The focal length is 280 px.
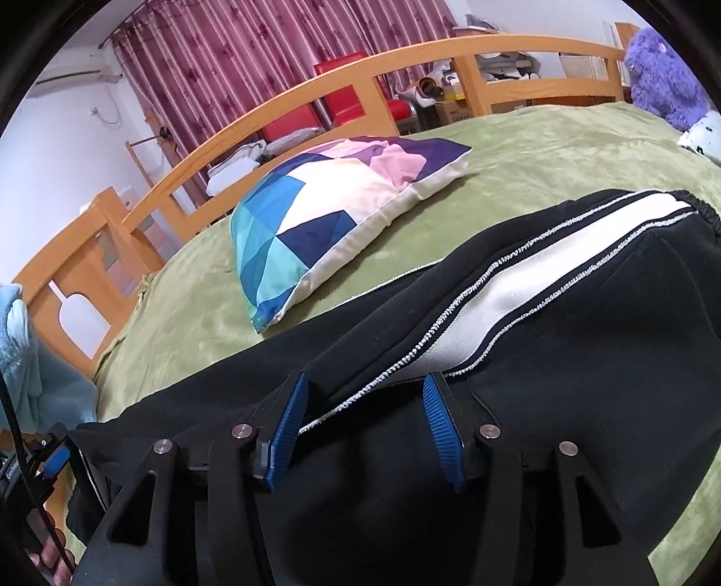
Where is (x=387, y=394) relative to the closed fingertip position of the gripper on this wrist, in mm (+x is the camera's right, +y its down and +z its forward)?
(12, 16, 34)

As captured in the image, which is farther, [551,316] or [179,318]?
[179,318]

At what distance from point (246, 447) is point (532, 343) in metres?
0.160

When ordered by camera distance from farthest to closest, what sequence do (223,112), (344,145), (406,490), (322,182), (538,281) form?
(223,112)
(344,145)
(322,182)
(538,281)
(406,490)

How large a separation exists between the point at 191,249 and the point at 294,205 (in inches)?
22.30

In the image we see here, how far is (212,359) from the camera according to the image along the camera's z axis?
29.9 centimetres

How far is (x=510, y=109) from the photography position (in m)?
0.550

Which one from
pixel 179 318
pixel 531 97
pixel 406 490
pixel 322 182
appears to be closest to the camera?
pixel 406 490

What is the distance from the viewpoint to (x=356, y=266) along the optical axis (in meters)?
0.306

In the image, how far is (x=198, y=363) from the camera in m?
0.309

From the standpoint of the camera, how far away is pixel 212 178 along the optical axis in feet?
4.517

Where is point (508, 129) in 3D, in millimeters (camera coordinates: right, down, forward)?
(308, -384, 451)

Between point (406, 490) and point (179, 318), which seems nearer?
point (406, 490)

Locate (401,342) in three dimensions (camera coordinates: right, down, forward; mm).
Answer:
(17, 17, 134)

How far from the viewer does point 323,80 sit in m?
0.488

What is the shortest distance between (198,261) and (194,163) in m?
0.279

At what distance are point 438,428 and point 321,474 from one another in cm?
8.9

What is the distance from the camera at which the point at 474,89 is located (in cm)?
51.6

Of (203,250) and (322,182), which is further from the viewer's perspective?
(203,250)

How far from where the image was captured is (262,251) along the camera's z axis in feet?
0.912

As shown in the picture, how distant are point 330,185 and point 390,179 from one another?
7.1 cm

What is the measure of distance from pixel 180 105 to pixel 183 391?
224.4 cm

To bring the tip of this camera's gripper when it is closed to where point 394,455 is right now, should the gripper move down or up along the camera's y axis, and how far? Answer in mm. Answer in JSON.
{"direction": "down", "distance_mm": 45}

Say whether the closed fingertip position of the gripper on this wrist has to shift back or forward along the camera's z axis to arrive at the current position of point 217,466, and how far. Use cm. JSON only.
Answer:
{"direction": "back", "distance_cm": 7.0}

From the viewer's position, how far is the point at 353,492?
128 mm

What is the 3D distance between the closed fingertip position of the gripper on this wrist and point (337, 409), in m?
0.022

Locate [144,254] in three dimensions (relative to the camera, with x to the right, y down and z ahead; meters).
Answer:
(-0.760, -0.184, 0.721)
